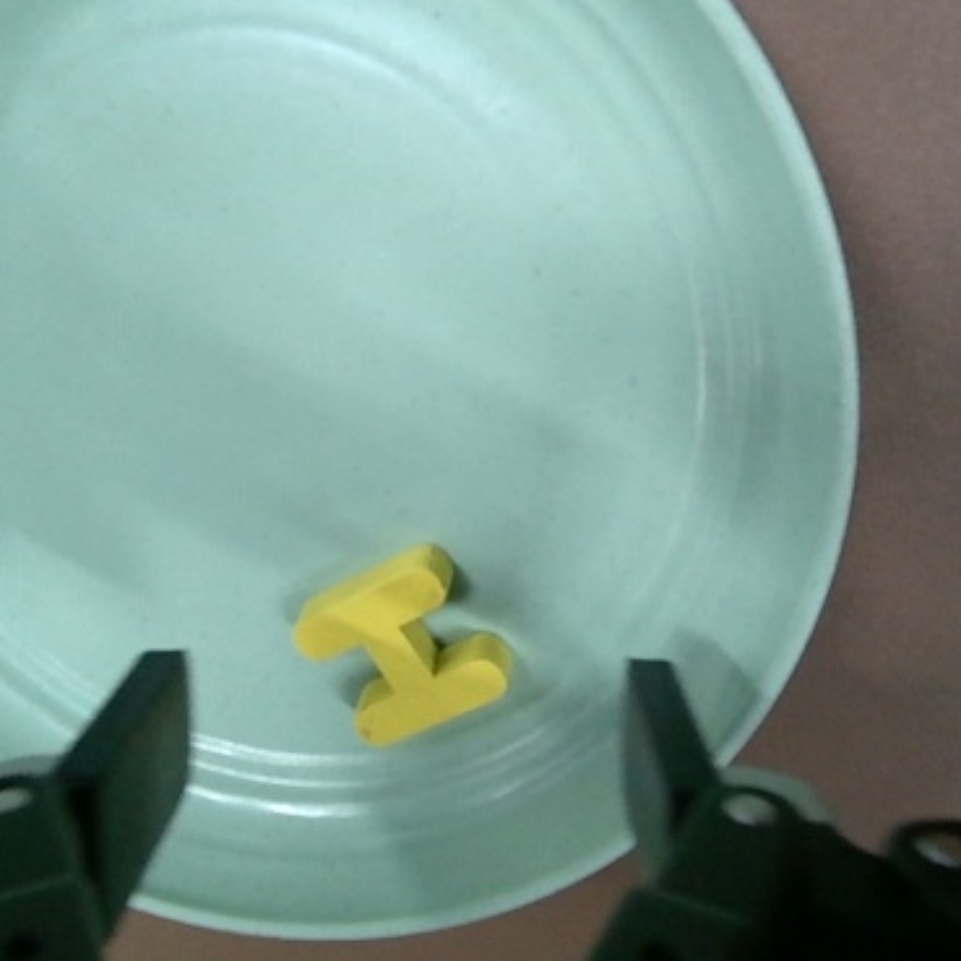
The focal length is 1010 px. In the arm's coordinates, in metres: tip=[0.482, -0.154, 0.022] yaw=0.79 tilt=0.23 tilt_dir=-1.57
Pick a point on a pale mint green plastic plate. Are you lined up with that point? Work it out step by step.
Pale mint green plastic plate: at (220, 178)
Spot straight below the gripper: (426, 674)
Error right in the image ≈ -0.034 m
Error up in the image ≈ 0.087 m
Image right, in the arm's axes = (cos(yaw), sin(yaw)) = (cos(0.79), sin(0.79)) = (0.704, 0.710)
Image up, in the arm's axes = (-sin(yaw), cos(yaw)) = (-0.710, 0.704)
Move = error right × image right + error up × image up = -0.034 × (0.704, 0.710) + 0.087 × (-0.710, 0.704) = (-0.086, 0.037) m
Goal = tip + move = (0.482, -0.154) + (-0.086, 0.037) = (0.396, -0.117) m
Distance to move = √((-0.086)² + 0.037²) = 0.094 m
Lined up (within 0.02 m)? 0.094 ≥ 0.02, so no
